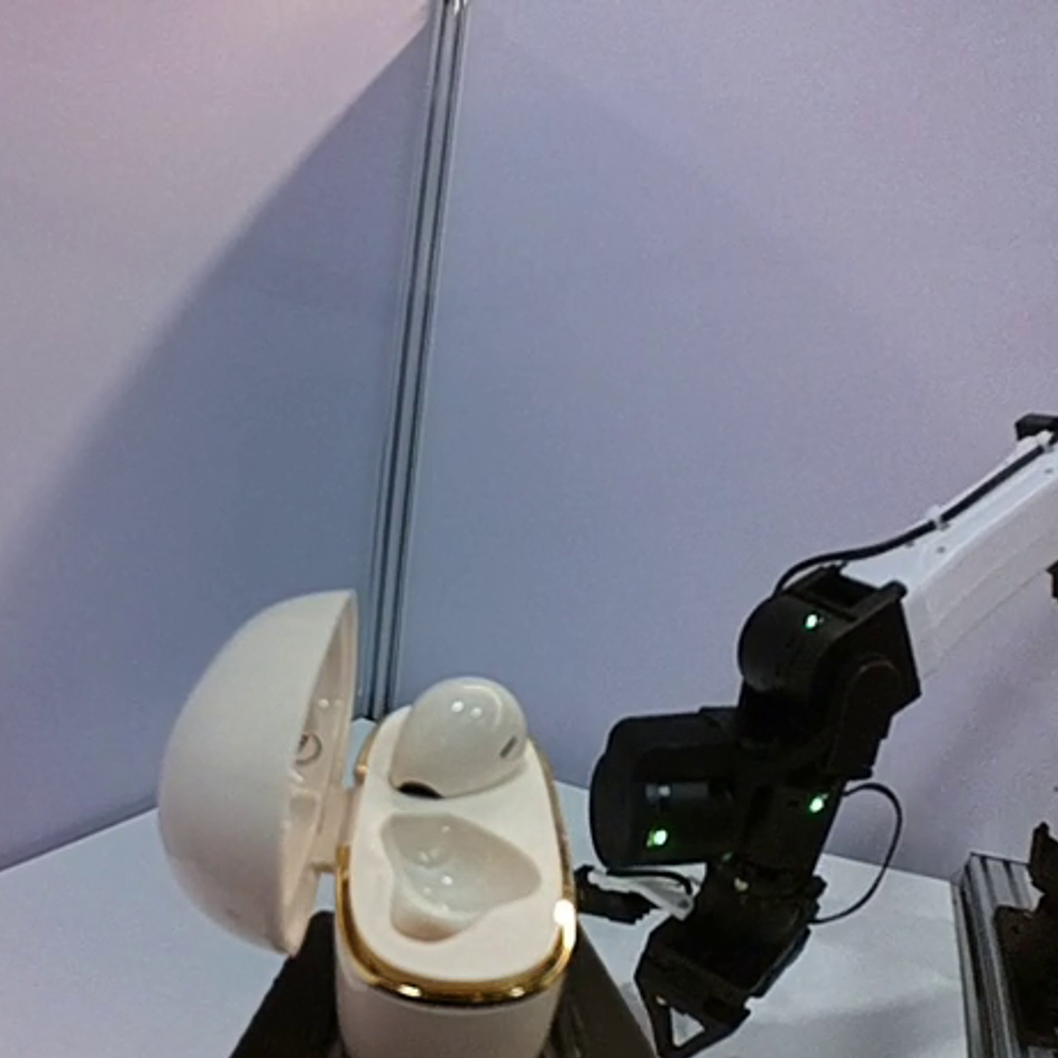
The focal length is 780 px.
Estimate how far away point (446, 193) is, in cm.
89.8
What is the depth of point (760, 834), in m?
0.335
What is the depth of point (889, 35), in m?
0.616
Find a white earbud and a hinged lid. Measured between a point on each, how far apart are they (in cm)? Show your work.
White earbud: pixel (462, 735), depth ≈ 8.2 cm
Hinged lid: pixel (258, 740), depth ≈ 7.3 cm
Offset in the image plane ≈ 2.0 cm
Depth offset = 8.2 − 7.3 = 0.9 cm
Total distance = √(offset in the image plane² + depth offset²) = √(2.0² + 0.9²) = 2.2 cm
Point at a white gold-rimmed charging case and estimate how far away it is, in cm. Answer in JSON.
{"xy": [457, 916], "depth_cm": 6.4}
